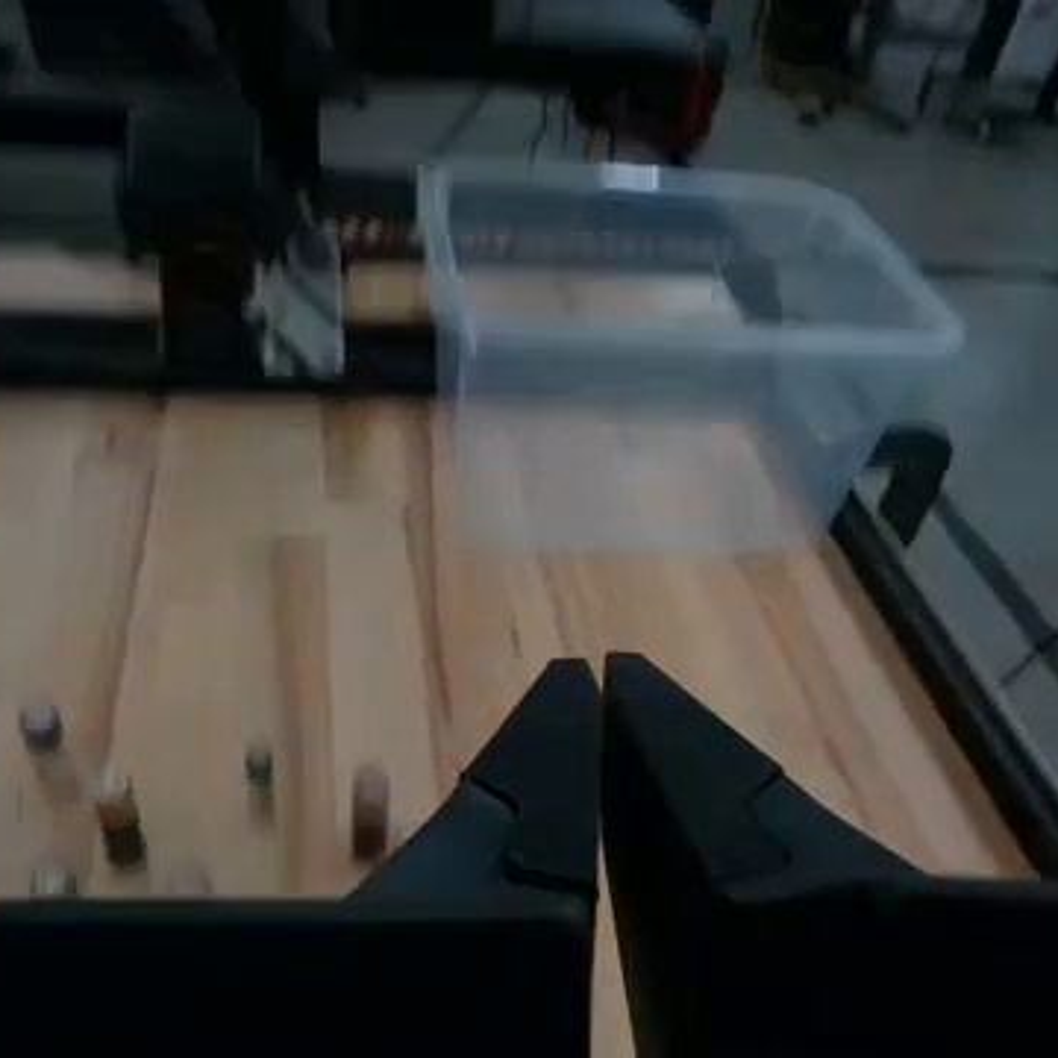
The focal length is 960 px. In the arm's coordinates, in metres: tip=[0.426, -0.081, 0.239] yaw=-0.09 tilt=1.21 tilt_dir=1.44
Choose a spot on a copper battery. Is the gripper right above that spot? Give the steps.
Copper battery: at (113, 797)
Spot straight below the gripper: below the image
Gap right in the image ≈ -0.114 m
Gap up in the image ≈ 0.113 m
Image right, in the arm's axes = (cos(yaw), sin(yaw)) = (cos(-0.09), sin(-0.09)) = (0.996, -0.090)
Image up, in the arm's axes = (-sin(yaw), cos(yaw)) = (0.090, 0.996)
Move = gap right · image right + gap up · image up = -0.114 · (0.996, -0.090) + 0.113 · (0.090, 0.996) = (-0.103, 0.123) m
New position = tip + move = (0.426, -0.081) + (-0.103, 0.123) = (0.323, 0.042) m
Length of the move = √((-0.103)² + 0.123²) = 0.160 m
Lined up (within 0.02 m)? 0.160 ≥ 0.02, so no
